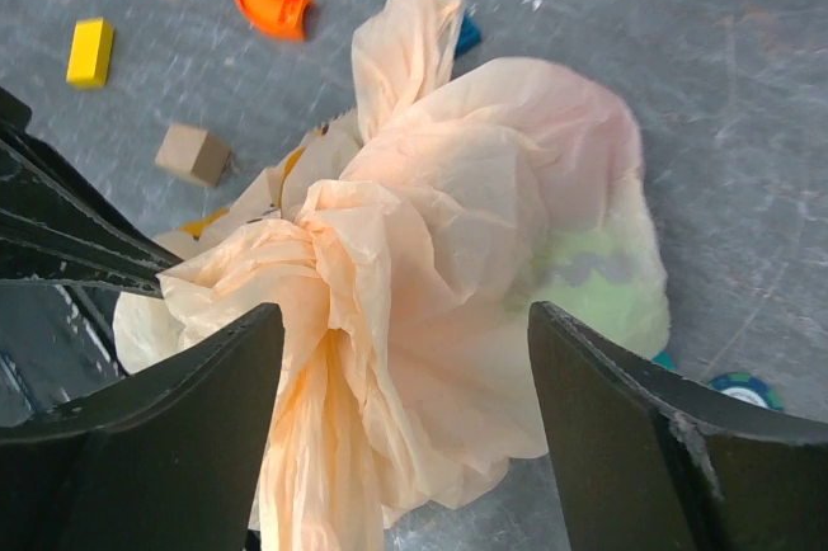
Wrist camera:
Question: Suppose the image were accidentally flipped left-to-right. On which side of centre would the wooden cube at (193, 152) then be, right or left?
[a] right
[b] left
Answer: [a] right

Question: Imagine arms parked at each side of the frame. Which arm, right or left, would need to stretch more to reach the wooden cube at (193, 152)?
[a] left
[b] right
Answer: [b] right

